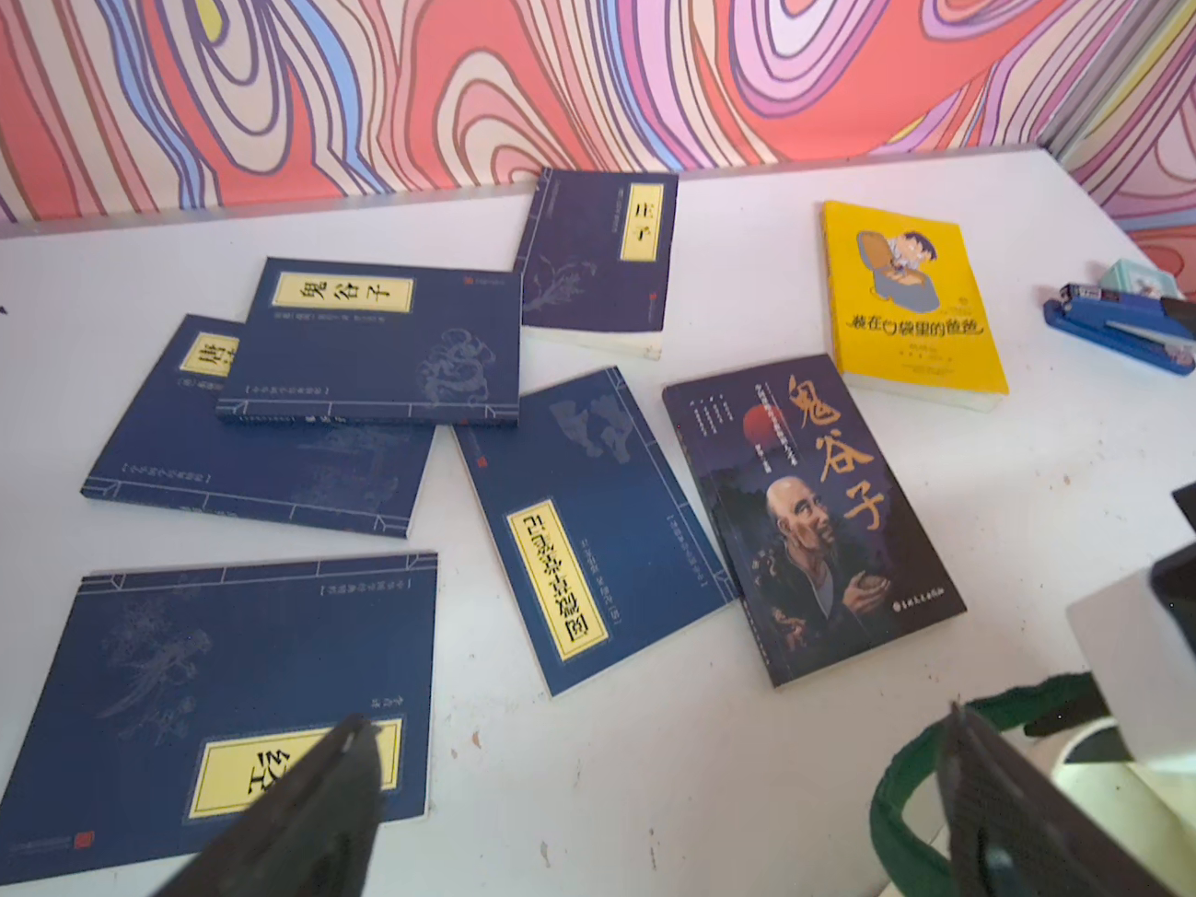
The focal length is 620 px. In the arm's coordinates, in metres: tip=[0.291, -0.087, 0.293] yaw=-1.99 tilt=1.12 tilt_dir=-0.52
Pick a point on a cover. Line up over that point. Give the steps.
Cover: pixel (212, 666)
Spot straight below the gripper: (544, 852)
Error right in the image: about -0.184 m
Error up in the image: about 0.077 m
Image right, in the arm's axes = (cos(yaw), sin(yaw)) = (cos(-1.99), sin(-1.99)) = (-0.407, -0.913)
Image up, in the arm's axes = (-sin(yaw), cos(yaw)) = (0.913, -0.407)
Move = error right * image right + error up * image up = -0.184 * (-0.407, -0.913) + 0.077 * (0.913, -0.407) = (0.145, 0.137) m
Target = tip + move = (0.291, -0.087) + (0.145, 0.137) = (0.436, 0.050) m
Length of the move = sqrt(0.145^2 + 0.137^2) = 0.199 m
Lined up before moving (within 0.02 m)? 0.199 >= 0.02, so no
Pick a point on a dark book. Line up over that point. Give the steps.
Dark book: pixel (831, 558)
Spot straight below the gripper: (544, 852)
Error right in the image: about 0.182 m
Error up in the image: about 0.158 m
Image right, in the arm's axes = (cos(yaw), sin(yaw)) = (cos(-1.99), sin(-1.99)) = (-0.407, -0.913)
Image up, in the arm's axes = (-sin(yaw), cos(yaw)) = (0.913, -0.407)
Move = error right * image right + error up * image up = 0.182 * (-0.407, -0.913) + 0.158 * (0.913, -0.407) = (0.070, -0.230) m
Target = tip + move = (0.291, -0.087) + (0.070, -0.230) = (0.361, -0.317) m
Length of the move = sqrt(0.070^2 + (-0.230)^2) = 0.240 m
Lined up before moving (within 0.02 m)? 0.240 >= 0.02, so no
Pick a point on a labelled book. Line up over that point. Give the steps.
Labelled book: pixel (304, 473)
Spot straight below the gripper: (544, 852)
Error right in the image: about -0.170 m
Error up in the image: about 0.184 m
Image right, in the arm's axes = (cos(yaw), sin(yaw)) = (cos(-1.99), sin(-1.99)) = (-0.407, -0.913)
Image up, in the arm's axes = (-sin(yaw), cos(yaw)) = (0.913, -0.407)
Move = error right * image right + error up * image up = -0.170 * (-0.407, -0.913) + 0.184 * (0.913, -0.407) = (0.237, 0.080) m
Target = tip + move = (0.291, -0.087) + (0.237, 0.080) = (0.528, -0.007) m
Length of the move = sqrt(0.237^2 + 0.080^2) = 0.250 m
Lined up before moving (within 0.02 m)? 0.250 >= 0.02, so no
